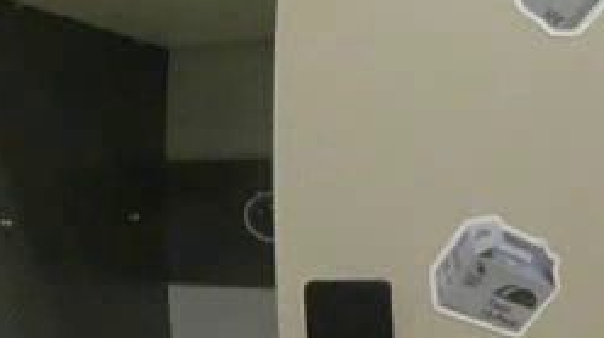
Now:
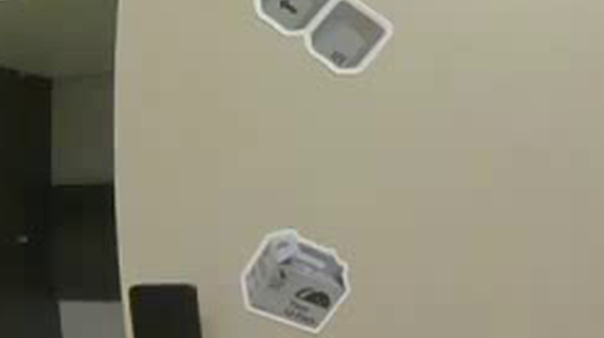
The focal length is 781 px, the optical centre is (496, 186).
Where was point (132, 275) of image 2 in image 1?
[301, 266]
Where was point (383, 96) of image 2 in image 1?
[600, 61]
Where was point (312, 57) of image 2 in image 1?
[522, 15]
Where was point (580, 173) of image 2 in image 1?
out of view
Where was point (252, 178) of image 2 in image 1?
[445, 151]
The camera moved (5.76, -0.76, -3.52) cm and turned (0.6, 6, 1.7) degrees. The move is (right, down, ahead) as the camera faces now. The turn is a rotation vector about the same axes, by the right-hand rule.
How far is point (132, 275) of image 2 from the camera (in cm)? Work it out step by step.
Match in image 1: (301, 266)
Lens distortion: too large to triangulate
Depth by eye ≈ 34.2 cm
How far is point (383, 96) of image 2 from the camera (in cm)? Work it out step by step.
Match in image 1: (600, 61)
Lens distortion: too large to triangulate
Depth by eye ≈ 34.5 cm
